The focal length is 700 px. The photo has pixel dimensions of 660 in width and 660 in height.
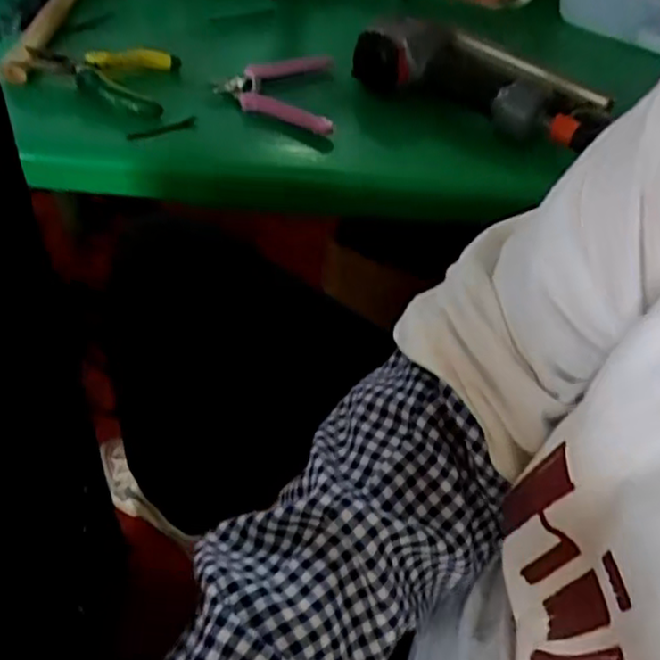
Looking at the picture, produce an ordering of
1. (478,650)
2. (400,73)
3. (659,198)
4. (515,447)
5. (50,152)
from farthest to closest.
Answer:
(400,73) > (50,152) > (478,650) > (515,447) > (659,198)

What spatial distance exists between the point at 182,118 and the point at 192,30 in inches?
8.33

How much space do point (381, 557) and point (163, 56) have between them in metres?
0.572

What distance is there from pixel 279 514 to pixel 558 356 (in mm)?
132

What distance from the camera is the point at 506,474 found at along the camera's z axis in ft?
0.980

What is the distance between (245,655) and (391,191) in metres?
0.445

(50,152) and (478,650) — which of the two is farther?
(50,152)

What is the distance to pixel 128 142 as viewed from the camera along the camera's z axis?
618 mm

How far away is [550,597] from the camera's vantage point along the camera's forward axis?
0.273m

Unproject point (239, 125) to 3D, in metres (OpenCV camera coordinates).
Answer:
(-0.083, -0.187, 0.642)

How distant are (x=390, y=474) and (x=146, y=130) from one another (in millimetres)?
457

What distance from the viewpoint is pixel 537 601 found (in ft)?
0.918

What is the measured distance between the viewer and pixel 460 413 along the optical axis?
301mm

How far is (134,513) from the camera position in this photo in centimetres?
85.2

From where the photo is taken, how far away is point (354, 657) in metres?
0.282

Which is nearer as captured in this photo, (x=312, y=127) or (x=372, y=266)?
(x=312, y=127)

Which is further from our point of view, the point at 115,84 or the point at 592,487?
the point at 115,84

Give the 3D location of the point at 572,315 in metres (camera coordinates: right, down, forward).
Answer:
(0.092, -0.006, 0.266)

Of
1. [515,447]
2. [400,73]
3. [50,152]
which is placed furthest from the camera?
[400,73]

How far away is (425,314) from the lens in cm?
33.2

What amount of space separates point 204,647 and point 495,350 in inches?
6.29

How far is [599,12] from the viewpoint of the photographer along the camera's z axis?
76.4 centimetres

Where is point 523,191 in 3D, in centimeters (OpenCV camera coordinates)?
(17.4, -12.5, 63.3)
